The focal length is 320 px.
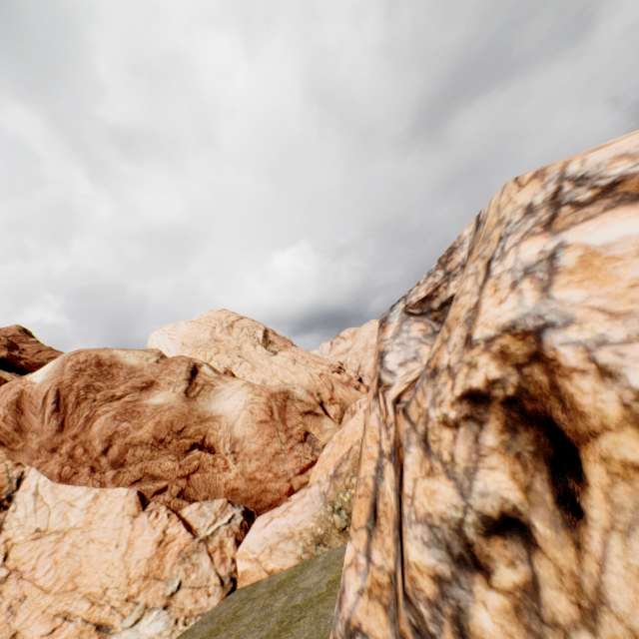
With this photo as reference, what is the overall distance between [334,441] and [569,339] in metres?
17.8

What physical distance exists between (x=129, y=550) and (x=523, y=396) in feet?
53.3

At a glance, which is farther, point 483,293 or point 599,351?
point 483,293

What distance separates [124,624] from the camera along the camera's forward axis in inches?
435

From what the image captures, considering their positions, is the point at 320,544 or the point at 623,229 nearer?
the point at 623,229

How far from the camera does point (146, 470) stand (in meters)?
16.0

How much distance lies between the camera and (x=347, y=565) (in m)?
5.82

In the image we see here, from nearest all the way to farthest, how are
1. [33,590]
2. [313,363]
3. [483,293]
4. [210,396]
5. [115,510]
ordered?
[483,293] < [33,590] < [115,510] < [210,396] < [313,363]

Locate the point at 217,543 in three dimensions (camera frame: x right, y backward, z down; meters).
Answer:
(-4.50, -14.05, 9.86)

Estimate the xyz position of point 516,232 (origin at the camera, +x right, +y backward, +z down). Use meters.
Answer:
(2.53, -4.10, -1.12)

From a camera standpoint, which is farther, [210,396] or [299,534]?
[210,396]

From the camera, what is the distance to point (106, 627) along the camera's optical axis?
429 inches

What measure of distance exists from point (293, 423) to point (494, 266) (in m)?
17.8

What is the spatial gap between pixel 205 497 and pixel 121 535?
3.86 metres

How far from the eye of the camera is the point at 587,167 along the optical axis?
367 centimetres

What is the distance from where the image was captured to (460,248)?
7.47 meters

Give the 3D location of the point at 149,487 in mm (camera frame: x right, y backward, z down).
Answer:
(-8488, -15930, 8388)

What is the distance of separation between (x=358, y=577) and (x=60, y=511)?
52.2ft

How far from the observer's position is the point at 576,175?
3748 mm

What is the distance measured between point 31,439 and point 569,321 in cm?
2227

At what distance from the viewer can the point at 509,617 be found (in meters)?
3.24

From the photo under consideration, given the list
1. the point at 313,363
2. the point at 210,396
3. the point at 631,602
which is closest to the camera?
the point at 631,602

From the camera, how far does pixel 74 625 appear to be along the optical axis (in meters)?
10.8
